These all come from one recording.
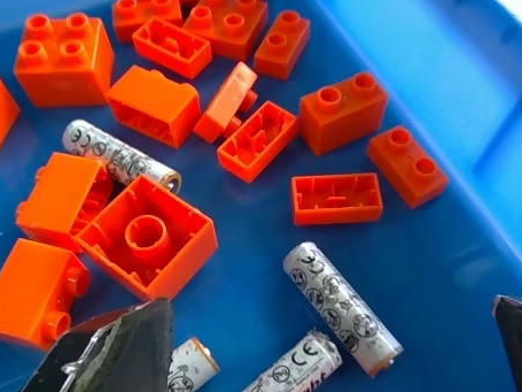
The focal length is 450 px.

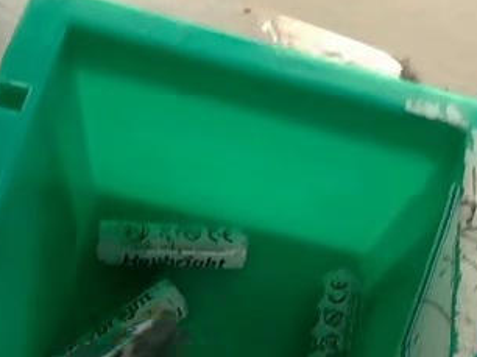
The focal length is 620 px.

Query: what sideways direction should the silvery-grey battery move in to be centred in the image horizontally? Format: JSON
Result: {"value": "right"}
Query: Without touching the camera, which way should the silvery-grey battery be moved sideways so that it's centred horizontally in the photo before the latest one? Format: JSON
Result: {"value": "left"}
